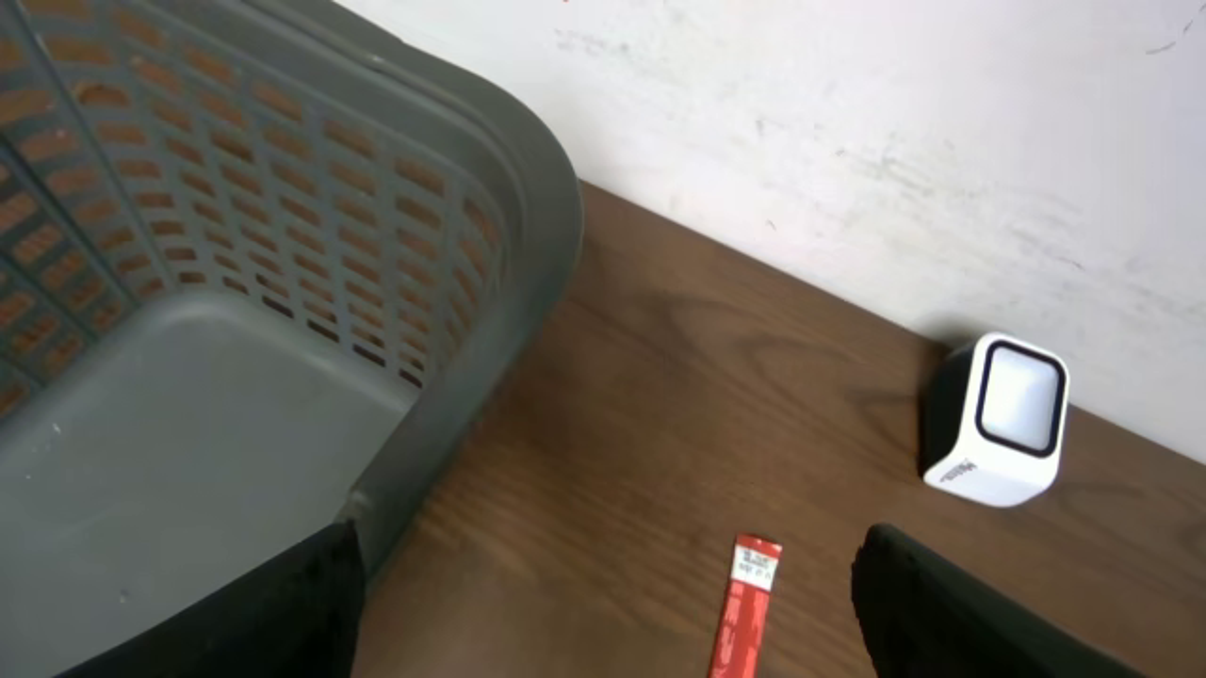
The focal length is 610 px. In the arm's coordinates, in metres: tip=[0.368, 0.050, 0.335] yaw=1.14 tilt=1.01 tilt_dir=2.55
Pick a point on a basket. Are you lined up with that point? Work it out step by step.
Basket: pixel (291, 204)
Spot straight below the gripper: (472, 662)
Offset right in the picture ≈ -0.130 m
Offset up in the picture ≈ 0.208 m
Picture right, in the arm's axes = (cos(yaw), sin(yaw)) = (cos(1.14), sin(1.14)) = (0.418, 0.909)
Picture up, in the arm's axes = (-sin(yaw), cos(yaw)) = (-0.909, 0.418)
Move = offset right × picture right + offset up × picture up = -0.130 × (0.418, 0.909) + 0.208 × (-0.909, 0.418) = (-0.243, -0.031) m
New position = tip + move = (0.368, 0.050) + (-0.243, -0.031) = (0.125, 0.019) m
Distance to move = √((-0.243)² + (-0.031)²) = 0.245 m
Lined up (within 0.02 m)? 0.245 ≥ 0.02, so no
